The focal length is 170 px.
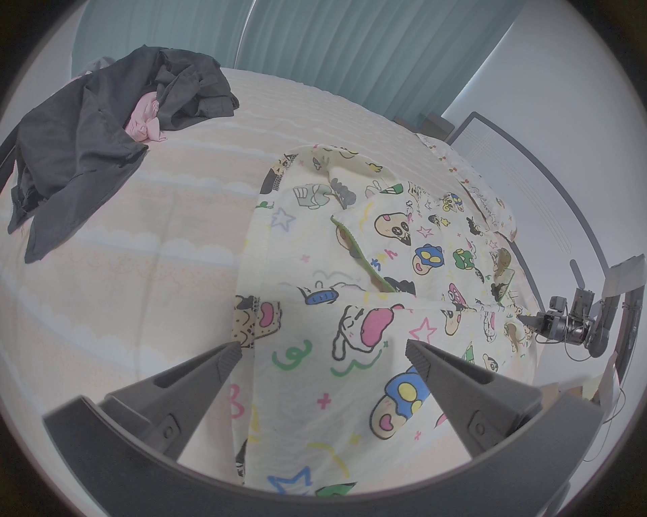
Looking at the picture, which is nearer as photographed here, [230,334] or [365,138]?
[230,334]

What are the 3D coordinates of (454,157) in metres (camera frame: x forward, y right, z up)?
(0.697, 0.690, 0.529)

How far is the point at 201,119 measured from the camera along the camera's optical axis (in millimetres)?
199

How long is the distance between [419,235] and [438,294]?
0.087m

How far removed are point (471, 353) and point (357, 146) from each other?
40.9cm

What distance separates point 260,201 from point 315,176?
8.2 centimetres

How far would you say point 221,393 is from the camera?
0.073 metres

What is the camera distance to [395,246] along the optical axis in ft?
0.516

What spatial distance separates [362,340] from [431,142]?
1164 millimetres

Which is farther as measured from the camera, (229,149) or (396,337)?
(229,149)

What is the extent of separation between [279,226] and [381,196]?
4.59 inches

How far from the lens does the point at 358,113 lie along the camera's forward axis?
0.615m

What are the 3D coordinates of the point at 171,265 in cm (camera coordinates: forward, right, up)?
(9.7, -10.4, -0.5)

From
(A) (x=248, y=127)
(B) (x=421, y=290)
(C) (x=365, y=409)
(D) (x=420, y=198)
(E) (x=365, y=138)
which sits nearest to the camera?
(C) (x=365, y=409)

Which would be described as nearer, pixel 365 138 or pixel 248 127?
pixel 248 127

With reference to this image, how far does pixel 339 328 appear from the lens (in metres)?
0.098

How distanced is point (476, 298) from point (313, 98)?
2.532ft

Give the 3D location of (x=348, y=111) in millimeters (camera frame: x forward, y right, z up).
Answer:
(567, 107, 587)

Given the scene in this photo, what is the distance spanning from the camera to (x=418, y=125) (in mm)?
1222

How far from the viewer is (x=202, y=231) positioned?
11.9 centimetres

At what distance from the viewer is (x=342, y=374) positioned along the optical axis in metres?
0.086

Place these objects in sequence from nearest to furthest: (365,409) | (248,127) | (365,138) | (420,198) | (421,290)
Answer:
(365,409) < (421,290) < (248,127) < (420,198) < (365,138)

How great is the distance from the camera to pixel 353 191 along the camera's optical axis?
7.24 inches
